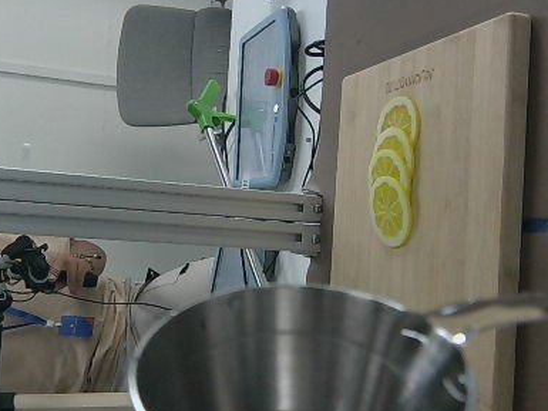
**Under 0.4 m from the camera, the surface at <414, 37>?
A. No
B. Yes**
A

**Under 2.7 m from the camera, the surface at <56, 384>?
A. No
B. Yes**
B

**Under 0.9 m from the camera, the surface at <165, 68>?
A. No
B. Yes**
A

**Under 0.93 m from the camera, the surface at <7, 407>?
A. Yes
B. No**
B

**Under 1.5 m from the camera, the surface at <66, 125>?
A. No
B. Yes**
A

